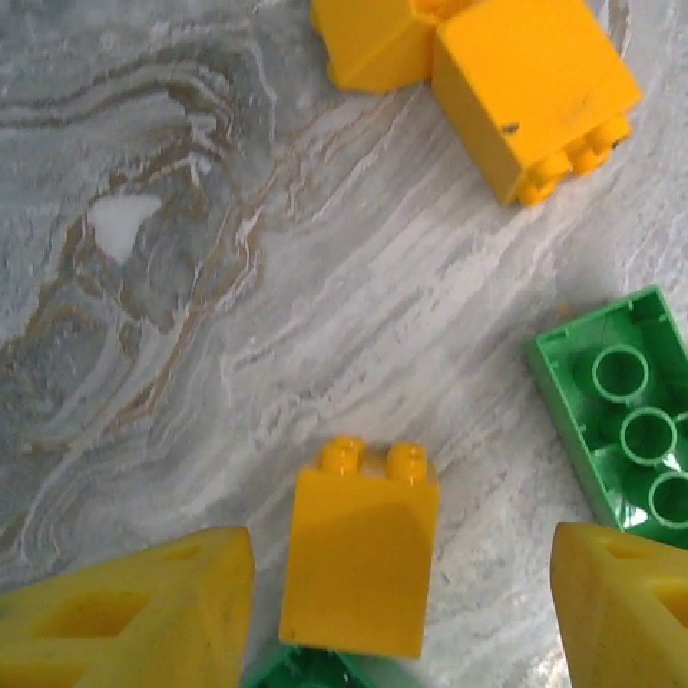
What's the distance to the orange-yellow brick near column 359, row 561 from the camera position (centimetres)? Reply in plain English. 12.1 cm or so.
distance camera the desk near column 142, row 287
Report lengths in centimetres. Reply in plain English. Roughly 16.0 cm.
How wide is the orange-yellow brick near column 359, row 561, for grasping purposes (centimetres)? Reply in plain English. 3.1 cm, roughly.
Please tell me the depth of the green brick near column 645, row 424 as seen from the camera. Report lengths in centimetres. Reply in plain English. Depth: 13.6 cm.
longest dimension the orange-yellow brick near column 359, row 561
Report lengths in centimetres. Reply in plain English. Somewhere around 5.1 cm.
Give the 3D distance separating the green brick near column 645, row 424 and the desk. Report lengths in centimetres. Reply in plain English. roughly 14.0 cm
